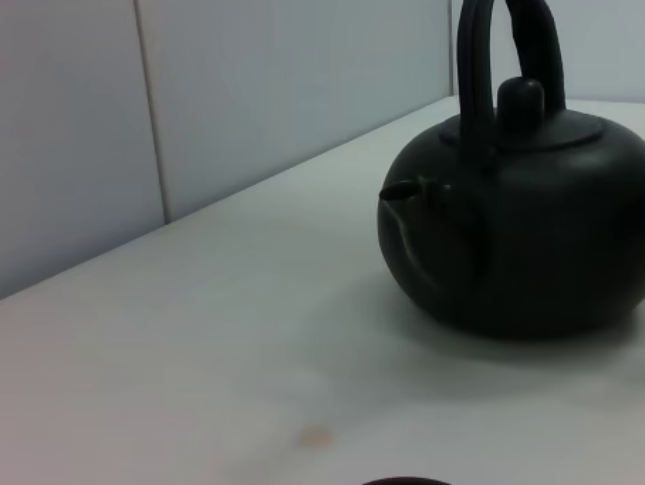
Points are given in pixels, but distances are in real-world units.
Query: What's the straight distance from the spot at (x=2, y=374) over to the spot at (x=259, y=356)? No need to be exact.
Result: roughly 11cm
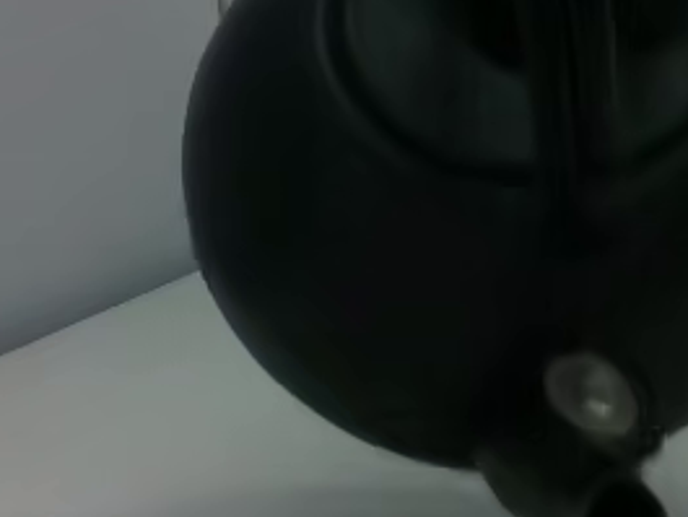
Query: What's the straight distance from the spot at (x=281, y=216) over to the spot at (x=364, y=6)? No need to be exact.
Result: roughly 3cm
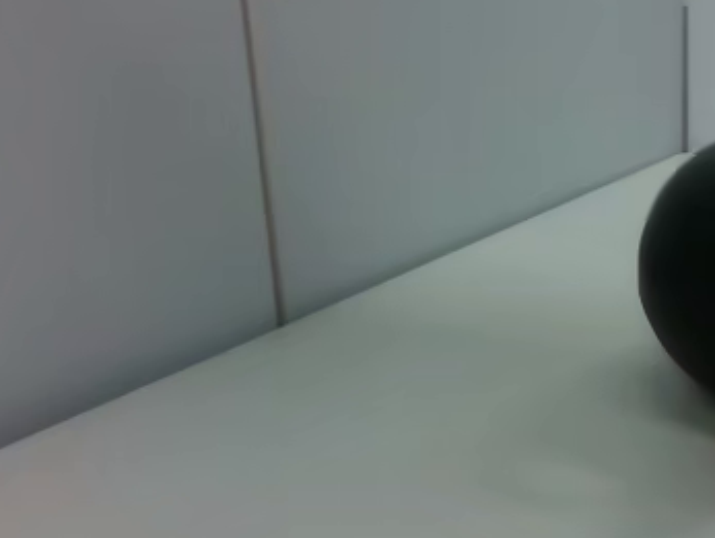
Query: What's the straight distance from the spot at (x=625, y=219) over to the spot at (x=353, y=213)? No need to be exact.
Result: roughly 18cm
